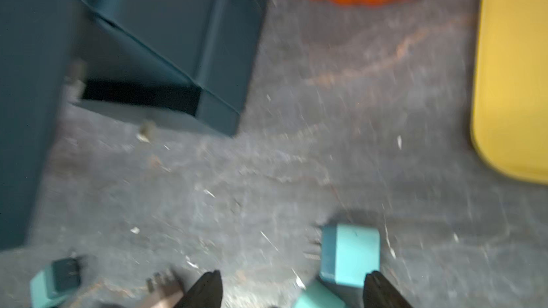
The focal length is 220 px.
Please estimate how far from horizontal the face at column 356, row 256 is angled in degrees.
3 deg.
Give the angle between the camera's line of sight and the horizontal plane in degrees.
64 deg.
